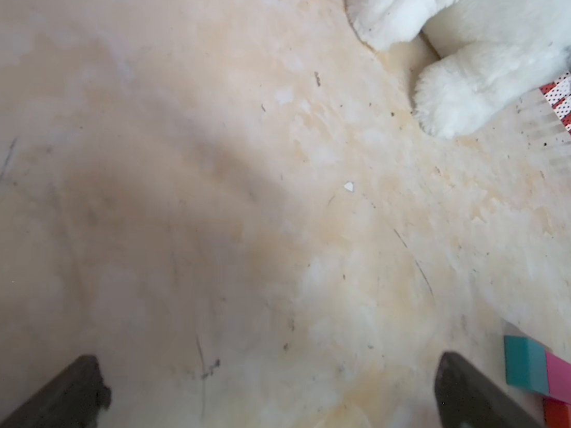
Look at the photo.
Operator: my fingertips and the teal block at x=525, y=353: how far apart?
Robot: The fingertips are 236 millimeters from the teal block at x=525, y=353.
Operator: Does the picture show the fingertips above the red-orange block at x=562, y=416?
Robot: Yes.
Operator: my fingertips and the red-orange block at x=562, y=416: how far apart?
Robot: The fingertips are 292 millimeters from the red-orange block at x=562, y=416.
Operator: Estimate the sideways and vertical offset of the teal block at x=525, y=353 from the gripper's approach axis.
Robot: In the end effector's frame, pointing the fingers straight at the teal block at x=525, y=353 calls for a shift of 177 millimeters to the right and 122 millimeters down.
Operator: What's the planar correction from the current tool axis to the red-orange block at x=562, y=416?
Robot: Aligning the claw with the red-orange block at x=562, y=416 in the gripper's own frame takes 217 millimeters to the right and 174 millimeters down.
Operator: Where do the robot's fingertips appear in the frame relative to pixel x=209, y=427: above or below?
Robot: The robot's fingertips appear above pixel x=209, y=427 in the frame.
